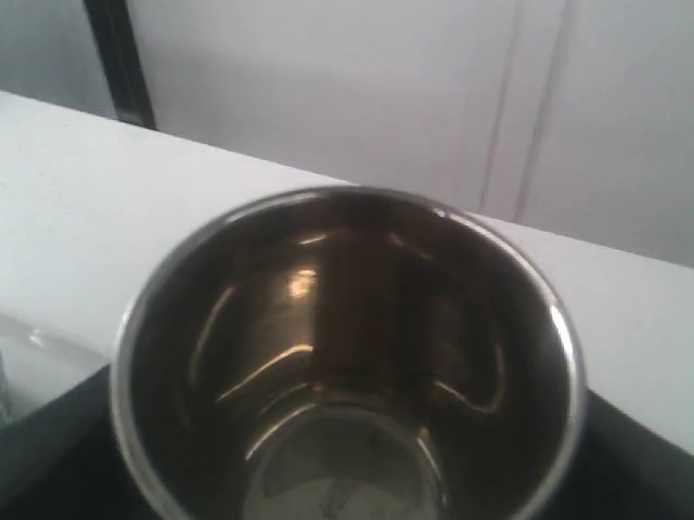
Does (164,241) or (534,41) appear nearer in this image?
(164,241)

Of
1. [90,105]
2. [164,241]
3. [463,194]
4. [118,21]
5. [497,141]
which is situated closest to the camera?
[164,241]

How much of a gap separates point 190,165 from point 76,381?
293mm

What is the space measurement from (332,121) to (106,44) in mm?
573

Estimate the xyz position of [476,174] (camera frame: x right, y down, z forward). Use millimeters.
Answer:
(212, -104, 866)

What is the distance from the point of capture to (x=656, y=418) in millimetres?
338

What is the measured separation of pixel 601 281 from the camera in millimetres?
434

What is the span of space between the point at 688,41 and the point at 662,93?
66 millimetres

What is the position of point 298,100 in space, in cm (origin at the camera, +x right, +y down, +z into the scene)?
(-8.8, -26.2, 100.8)

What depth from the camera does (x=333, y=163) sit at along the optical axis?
1044 millimetres

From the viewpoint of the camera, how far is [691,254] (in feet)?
2.510

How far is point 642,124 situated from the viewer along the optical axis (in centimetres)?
69.3

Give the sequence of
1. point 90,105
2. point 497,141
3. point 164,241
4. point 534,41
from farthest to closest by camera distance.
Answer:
1. point 90,105
2. point 497,141
3. point 534,41
4. point 164,241

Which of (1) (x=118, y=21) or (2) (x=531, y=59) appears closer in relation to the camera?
(2) (x=531, y=59)

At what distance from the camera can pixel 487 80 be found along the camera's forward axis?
2.513ft

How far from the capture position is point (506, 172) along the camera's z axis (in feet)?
2.729

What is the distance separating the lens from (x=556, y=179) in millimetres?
800

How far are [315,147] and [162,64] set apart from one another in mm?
423

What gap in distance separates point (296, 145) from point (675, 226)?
67.0 centimetres

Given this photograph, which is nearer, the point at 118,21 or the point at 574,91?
the point at 574,91

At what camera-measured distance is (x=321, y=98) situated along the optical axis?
38.28 inches

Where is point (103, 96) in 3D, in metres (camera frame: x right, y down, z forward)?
(-0.570, -0.336, 1.270)

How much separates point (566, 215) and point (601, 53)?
250mm
